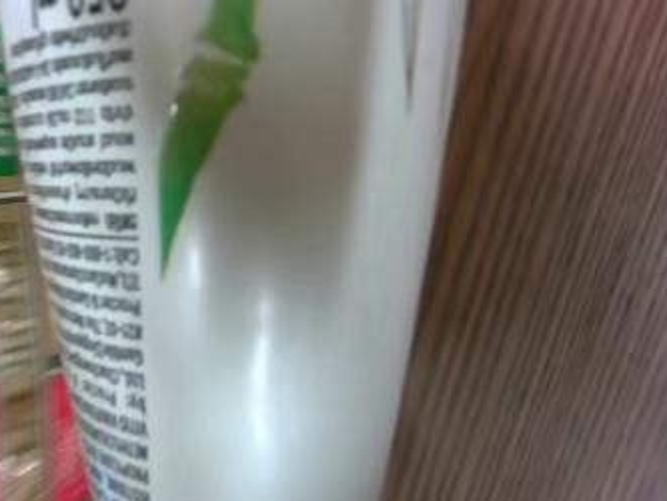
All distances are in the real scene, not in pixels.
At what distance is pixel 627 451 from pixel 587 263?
0.06m

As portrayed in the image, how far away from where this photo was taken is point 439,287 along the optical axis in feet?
0.69

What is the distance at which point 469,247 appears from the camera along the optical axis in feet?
0.68

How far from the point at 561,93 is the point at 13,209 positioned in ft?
0.54

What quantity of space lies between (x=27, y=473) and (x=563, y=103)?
19.1 centimetres

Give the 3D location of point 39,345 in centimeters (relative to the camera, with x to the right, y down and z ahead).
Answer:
(-8.9, 2.9, 18.5)

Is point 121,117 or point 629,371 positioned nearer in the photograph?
point 121,117

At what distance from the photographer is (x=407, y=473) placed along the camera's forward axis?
0.711 ft

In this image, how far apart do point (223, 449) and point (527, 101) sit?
173 mm

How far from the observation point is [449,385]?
213 millimetres

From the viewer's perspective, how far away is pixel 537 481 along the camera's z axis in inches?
8.45

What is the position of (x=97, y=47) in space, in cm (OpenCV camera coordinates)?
(-1.8, -1.6, 4.9)

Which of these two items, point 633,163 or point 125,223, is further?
point 633,163

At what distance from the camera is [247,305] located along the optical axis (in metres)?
0.05

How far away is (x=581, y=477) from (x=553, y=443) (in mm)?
14

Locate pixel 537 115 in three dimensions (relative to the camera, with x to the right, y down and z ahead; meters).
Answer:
(0.059, -0.040, 0.202)

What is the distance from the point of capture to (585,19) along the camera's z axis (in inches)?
7.83

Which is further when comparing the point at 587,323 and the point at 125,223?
the point at 587,323

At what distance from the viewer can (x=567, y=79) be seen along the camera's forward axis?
7.91 inches

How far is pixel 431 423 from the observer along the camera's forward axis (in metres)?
0.21
